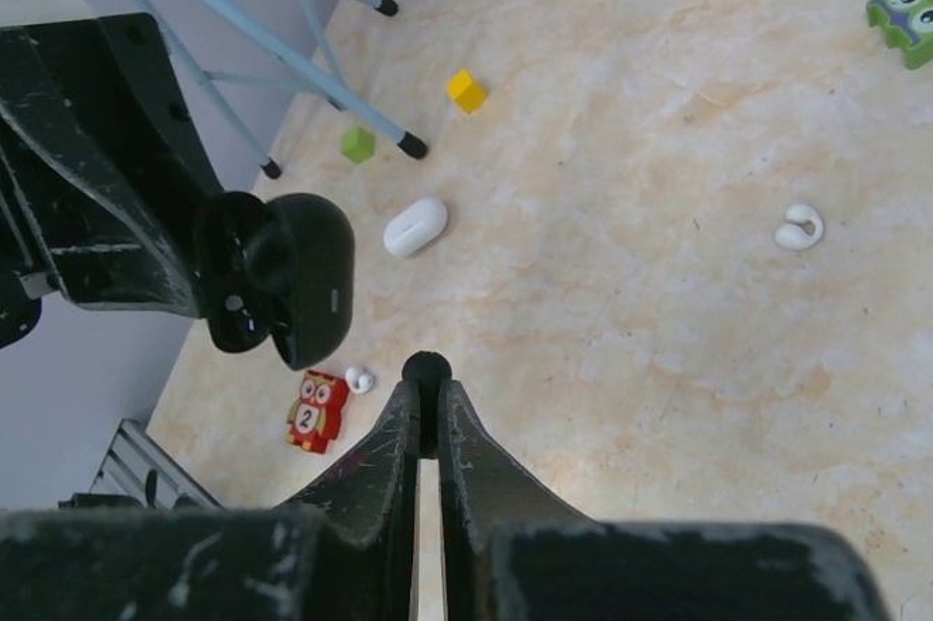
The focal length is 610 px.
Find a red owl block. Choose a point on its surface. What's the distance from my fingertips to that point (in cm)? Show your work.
Where the fingertips would meet: at (433, 394), depth ≈ 14.9 cm
Red owl block: at (314, 417), depth ≈ 54.2 cm
Ahead = object depth - fingertip depth = 54.2 - 14.9 = 39.3 cm
Right of the fingertips ≈ -11.6 cm
Down from the fingertips ≈ 7.5 cm
Total distance = √(ahead² + right² + down²) = √(39.3² + (-11.6)² + 7.5²) = 41.7 cm
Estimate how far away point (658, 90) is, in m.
0.454
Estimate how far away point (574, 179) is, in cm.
47.6
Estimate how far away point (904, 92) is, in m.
0.351
